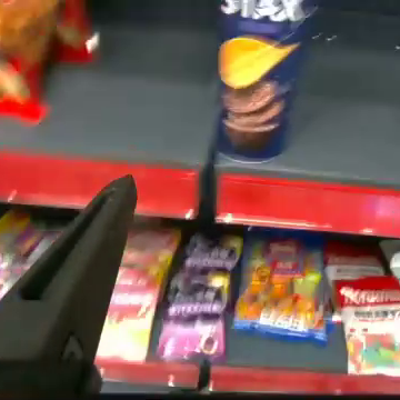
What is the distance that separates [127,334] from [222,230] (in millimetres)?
261

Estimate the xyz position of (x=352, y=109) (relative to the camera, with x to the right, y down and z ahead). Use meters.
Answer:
(0.163, -0.097, 0.372)

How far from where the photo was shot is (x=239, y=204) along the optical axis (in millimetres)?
299

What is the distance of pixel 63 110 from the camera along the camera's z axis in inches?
14.12

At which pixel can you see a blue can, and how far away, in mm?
(254, 77), 253 mm

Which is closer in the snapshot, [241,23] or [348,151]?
[241,23]

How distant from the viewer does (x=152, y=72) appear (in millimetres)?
417

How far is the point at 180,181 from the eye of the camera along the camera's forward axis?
0.303m

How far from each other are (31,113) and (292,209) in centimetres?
24.7

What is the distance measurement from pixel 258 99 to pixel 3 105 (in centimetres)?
23.6

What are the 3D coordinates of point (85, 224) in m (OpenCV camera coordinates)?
(-0.031, 0.007, 0.107)

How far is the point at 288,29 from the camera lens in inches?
9.17

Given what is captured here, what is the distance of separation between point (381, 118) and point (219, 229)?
1.432 ft

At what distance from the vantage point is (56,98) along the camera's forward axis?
1.232 ft

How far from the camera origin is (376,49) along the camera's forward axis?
0.484 metres

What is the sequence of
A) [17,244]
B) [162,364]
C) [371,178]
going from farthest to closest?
[17,244] > [162,364] > [371,178]

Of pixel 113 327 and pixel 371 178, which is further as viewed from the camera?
pixel 113 327

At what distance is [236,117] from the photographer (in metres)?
0.278
